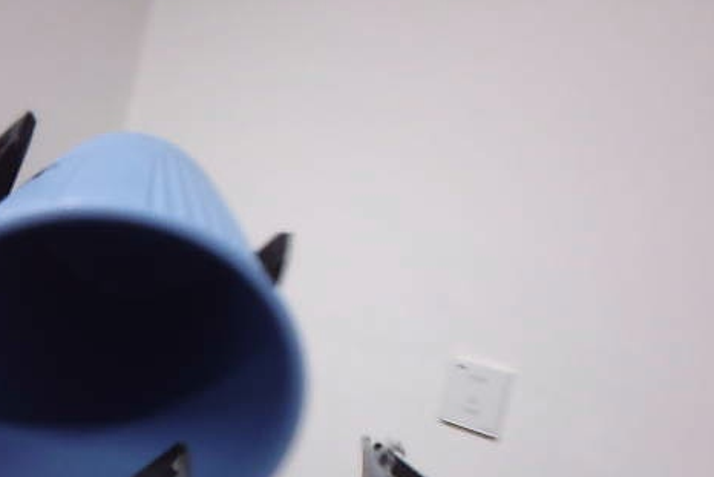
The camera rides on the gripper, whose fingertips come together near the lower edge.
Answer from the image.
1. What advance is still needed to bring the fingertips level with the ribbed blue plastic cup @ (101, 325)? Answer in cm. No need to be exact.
7
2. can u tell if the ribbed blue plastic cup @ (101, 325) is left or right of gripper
left
